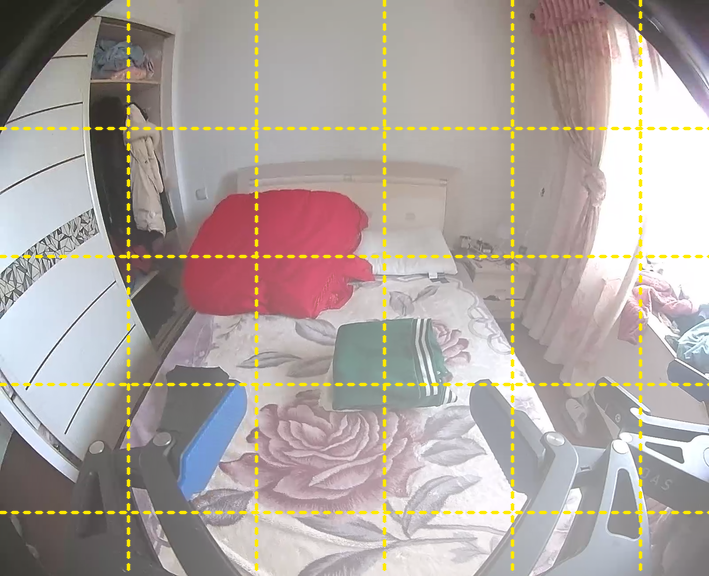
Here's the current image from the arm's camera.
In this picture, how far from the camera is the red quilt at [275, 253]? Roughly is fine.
1.2 m.
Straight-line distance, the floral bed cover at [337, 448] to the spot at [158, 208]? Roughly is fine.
1.8 m.
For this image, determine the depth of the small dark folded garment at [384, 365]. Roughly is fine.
0.8 m.
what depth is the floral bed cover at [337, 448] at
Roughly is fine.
0.7 m.
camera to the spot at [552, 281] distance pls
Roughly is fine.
1.3 m.
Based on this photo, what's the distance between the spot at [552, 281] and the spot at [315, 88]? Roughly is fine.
1.9 m.
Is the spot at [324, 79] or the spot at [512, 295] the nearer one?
The spot at [324, 79].
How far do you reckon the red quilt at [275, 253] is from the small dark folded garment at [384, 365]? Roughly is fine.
0.7 m.
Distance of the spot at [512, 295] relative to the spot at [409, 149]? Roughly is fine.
1.2 m.
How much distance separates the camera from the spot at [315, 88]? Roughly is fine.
1.3 m.
